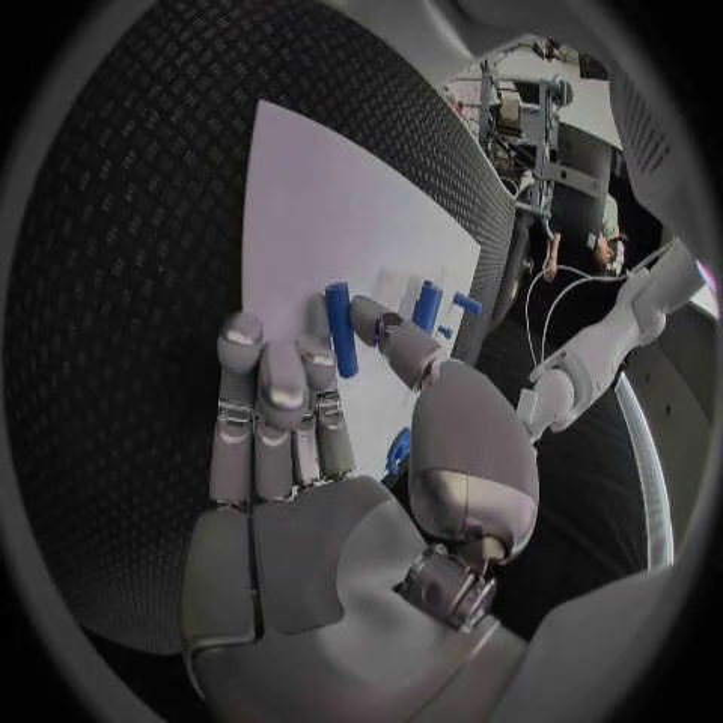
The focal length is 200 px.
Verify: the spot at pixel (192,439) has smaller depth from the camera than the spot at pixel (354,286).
yes

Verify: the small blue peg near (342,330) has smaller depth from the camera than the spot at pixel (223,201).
no

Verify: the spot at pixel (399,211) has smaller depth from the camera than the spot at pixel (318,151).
no

